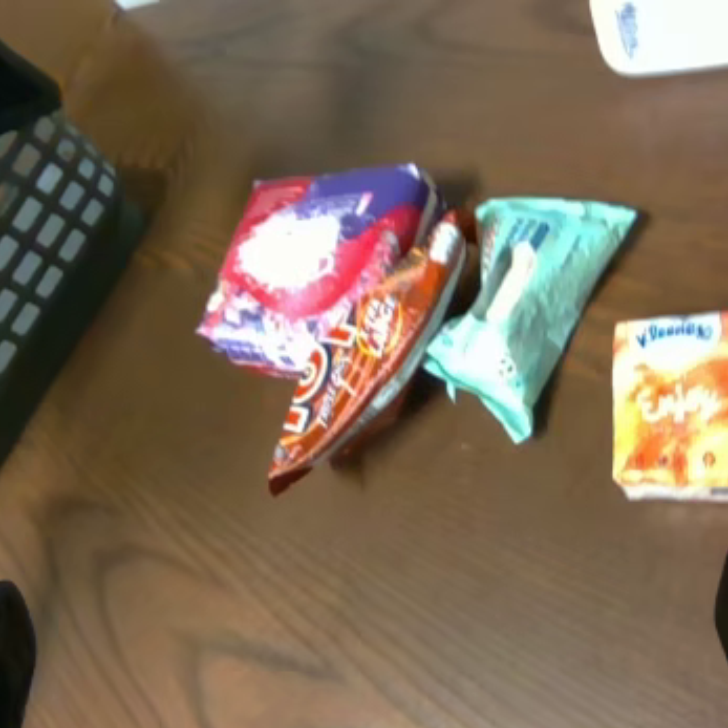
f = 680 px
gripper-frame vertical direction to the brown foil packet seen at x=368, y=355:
Down.
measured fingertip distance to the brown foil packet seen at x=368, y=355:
24.3 cm.
